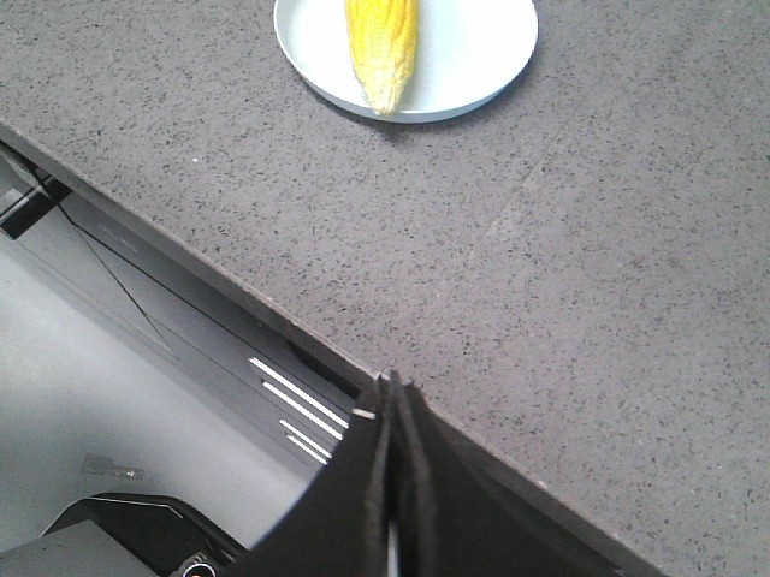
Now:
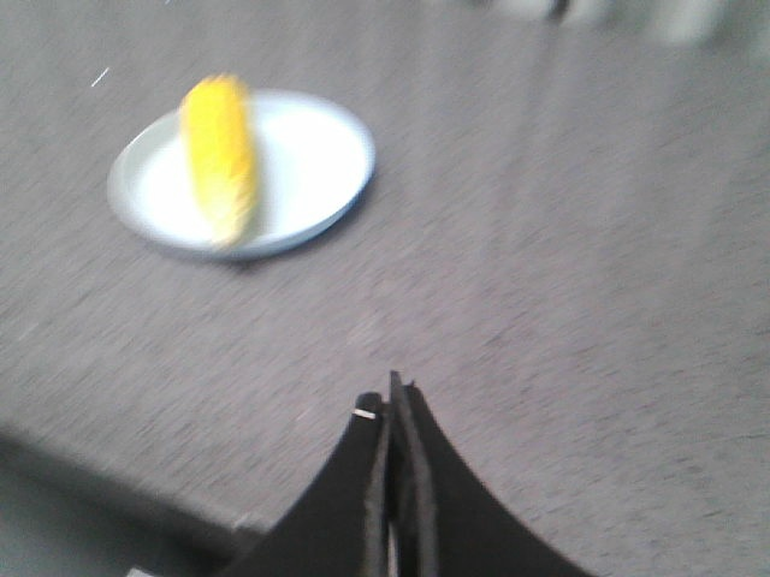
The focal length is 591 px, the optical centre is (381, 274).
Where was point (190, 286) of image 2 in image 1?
[344, 142]
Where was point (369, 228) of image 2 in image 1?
[527, 111]
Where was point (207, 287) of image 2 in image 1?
[360, 146]
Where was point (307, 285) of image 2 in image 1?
[456, 163]
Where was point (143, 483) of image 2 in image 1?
[297, 324]
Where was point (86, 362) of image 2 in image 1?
[248, 200]
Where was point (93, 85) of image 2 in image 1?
out of view
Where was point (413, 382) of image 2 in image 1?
[545, 286]
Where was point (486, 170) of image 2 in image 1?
[665, 63]
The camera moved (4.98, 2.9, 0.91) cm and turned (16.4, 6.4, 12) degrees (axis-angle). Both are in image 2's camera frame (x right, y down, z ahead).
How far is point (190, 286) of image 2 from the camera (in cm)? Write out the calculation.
Match in image 1: (344, 142)
Lens distortion: small
Without the rotation = (344, 142) rotated by (-16.4, -6.4, -12) degrees = (269, 329)
Disparity in x = 269 - 190 = 79 px
Pixels from centre = 269 - 381 = -112 px
Depth = (focal length * move right - pixels from centre * move ahead) / disparity = (591 * 4.98 - (-112) * 0.91) / 79 = (2943.18 - (-101.92)) / 79 = 3045.1 / 79 = 38.5 cm
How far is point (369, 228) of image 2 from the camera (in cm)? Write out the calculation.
Match in image 1: (527, 111)
Lens distortion: small
Without the rotation = (527, 111) rotated by (-16.4, -6.4, -12) degrees = (437, 266)
Disparity in x = 437 - 369 = 68 px
Pixels from centre = 437 - 381 = 56 px
Depth = (focal length * move right - pixels from centre * move ahead) / disparity = (591 * 4.98 - 56 * 0.91) / 68 = (2943.18 - 50.96) / 68 = 2892.22 / 68 = 42.5 cm
